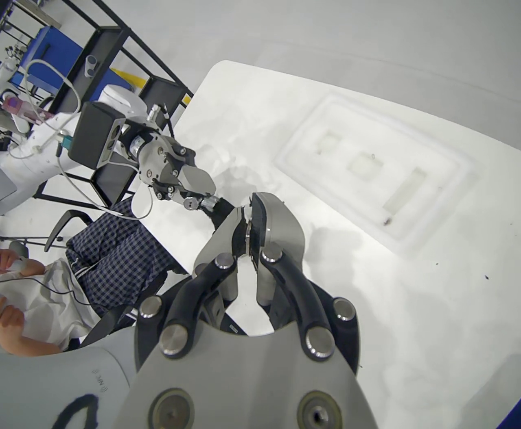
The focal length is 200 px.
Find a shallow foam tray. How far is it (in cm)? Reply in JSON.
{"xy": [407, 227], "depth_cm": 33.4}
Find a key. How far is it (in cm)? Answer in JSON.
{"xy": [248, 227], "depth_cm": 12.1}
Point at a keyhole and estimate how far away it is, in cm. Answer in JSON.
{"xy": [190, 203], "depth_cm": 27.1}
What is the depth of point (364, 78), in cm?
101.1
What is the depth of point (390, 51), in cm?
98.2
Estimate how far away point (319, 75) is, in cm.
111.3
